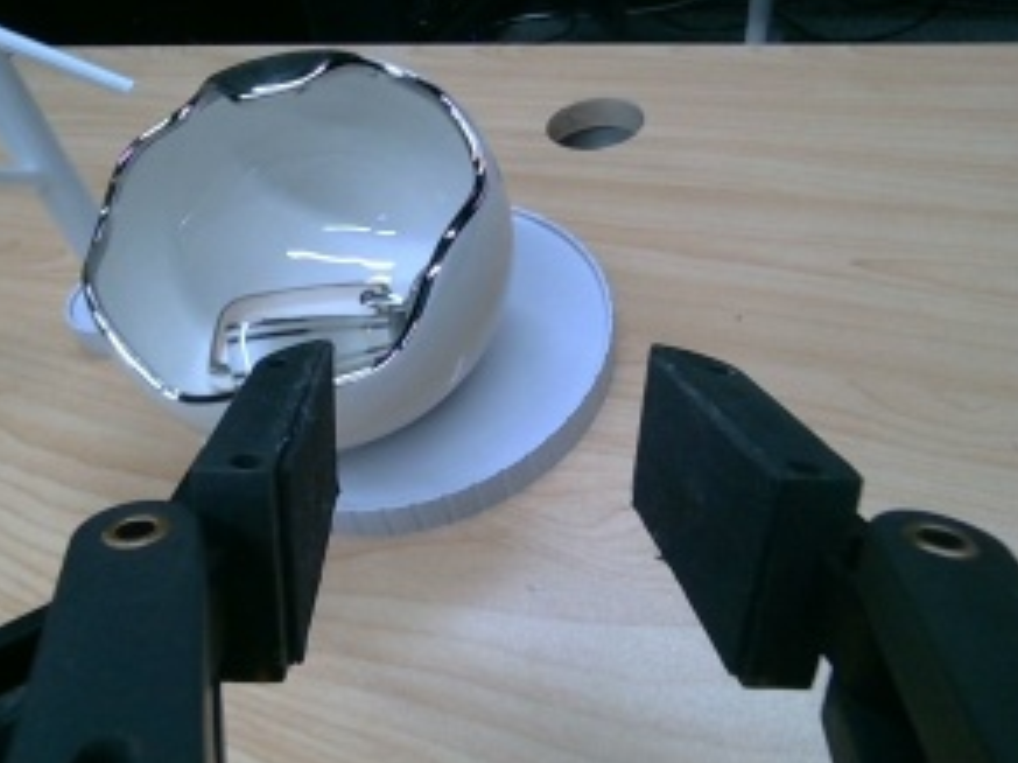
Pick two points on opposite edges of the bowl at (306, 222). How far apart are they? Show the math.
True size ≈ 13.5 cm
Edge pixels: (99, 219), (509, 269)
Size in the image = √((509 - 99)² + (269 - 219)²) = 413 px
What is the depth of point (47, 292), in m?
0.400
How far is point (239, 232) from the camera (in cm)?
29.6
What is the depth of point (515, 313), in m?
0.292
